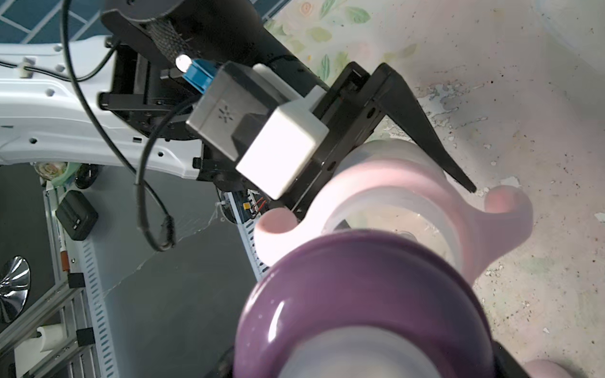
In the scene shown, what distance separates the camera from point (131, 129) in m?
0.297

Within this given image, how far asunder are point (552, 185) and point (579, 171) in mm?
33

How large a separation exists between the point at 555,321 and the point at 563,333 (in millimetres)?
13

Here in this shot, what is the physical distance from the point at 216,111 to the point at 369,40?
17.39 inches

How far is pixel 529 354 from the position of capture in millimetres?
340

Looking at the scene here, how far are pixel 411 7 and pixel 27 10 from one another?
22.20 inches

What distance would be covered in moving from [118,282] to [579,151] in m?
0.782

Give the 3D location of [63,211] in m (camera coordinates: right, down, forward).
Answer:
(-0.484, 0.039, 0.769)

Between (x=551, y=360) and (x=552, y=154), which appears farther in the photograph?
(x=552, y=154)

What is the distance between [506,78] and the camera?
39.1 cm

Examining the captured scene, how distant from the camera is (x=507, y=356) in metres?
0.082

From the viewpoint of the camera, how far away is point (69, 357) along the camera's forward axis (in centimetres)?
69.5

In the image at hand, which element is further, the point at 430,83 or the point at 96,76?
the point at 430,83

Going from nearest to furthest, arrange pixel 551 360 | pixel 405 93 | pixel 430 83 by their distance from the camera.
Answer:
pixel 405 93, pixel 551 360, pixel 430 83

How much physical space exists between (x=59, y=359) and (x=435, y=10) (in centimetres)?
87.8

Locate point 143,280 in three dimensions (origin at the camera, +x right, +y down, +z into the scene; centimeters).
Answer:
(-28.0, 15.3, 65.6)

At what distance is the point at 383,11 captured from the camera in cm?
49.8

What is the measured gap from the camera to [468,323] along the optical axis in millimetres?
71

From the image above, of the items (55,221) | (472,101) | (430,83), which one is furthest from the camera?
(55,221)

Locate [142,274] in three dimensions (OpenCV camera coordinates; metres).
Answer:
(-0.283, 0.144, 0.658)

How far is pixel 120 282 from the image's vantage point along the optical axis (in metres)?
0.683

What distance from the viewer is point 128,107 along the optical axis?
249mm
